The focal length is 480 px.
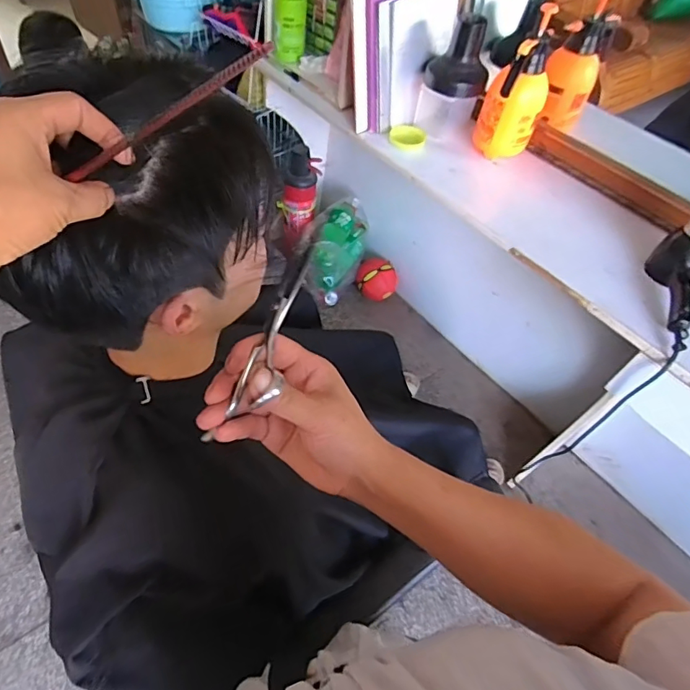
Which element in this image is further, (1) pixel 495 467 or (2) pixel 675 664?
(1) pixel 495 467

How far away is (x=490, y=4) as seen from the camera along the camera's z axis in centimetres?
131.2

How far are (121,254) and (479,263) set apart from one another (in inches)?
56.58

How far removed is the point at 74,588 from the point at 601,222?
3.924 feet

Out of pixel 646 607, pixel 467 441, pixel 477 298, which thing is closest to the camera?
pixel 646 607

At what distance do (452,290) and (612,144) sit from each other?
1.991 feet

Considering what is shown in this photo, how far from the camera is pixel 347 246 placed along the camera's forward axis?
1807 millimetres

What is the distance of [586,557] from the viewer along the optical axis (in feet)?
1.105

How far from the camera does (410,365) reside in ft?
5.882

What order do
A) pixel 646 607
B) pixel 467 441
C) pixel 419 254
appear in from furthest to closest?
1. pixel 419 254
2. pixel 467 441
3. pixel 646 607

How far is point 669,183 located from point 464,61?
688mm

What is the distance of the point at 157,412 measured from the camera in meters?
0.447

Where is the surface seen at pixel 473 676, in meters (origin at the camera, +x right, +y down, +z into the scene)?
(0.063, 0.168, 0.250)

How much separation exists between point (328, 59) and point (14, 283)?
4.452ft

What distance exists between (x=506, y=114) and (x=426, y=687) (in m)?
1.171

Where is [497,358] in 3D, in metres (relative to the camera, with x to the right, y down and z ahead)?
(0.504, 0.048, 1.708)

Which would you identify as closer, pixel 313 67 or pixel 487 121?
pixel 487 121

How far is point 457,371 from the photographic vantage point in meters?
1.745

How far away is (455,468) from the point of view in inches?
39.71

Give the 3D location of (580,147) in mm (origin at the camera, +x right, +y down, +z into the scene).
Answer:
(542, -464, 1215)

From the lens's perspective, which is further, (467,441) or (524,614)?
(467,441)

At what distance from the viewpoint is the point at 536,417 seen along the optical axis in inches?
66.14

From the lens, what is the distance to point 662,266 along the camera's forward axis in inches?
40.31
